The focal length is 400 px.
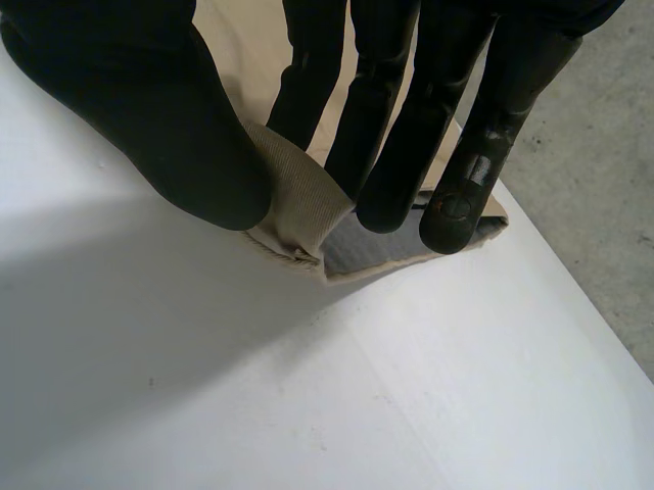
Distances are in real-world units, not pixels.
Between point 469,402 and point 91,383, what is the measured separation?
8.22 inches

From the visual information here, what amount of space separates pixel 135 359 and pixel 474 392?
0.207 m

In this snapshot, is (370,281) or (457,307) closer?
(370,281)

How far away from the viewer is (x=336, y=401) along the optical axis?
17.7cm

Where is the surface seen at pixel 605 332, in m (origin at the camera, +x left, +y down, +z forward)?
(-0.410, 0.132, 0.579)

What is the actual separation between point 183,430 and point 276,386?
0.041 metres

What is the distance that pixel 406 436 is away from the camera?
0.632 feet

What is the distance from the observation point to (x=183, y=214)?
177mm

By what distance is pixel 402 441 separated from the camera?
0.622 ft

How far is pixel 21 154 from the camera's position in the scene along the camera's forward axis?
0.144 metres

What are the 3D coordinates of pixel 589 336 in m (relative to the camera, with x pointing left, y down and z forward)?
(-0.336, 0.120, 0.505)

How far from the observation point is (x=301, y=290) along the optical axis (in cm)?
20.1

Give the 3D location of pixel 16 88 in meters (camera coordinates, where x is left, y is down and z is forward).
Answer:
(0.122, -0.061, 0.158)

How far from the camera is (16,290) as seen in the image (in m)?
0.120

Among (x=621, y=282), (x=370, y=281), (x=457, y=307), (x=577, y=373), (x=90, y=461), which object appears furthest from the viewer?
(x=621, y=282)

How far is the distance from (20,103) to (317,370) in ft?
0.531

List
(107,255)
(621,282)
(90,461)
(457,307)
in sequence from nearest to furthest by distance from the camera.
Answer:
1. (90,461)
2. (107,255)
3. (457,307)
4. (621,282)

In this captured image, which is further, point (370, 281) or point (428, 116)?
point (370, 281)

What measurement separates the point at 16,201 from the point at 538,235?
2.147 ft

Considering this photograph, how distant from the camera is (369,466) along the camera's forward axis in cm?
16.9

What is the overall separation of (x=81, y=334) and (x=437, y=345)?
20.0cm

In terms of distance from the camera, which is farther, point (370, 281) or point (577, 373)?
point (577, 373)

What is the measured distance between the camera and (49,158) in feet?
0.492
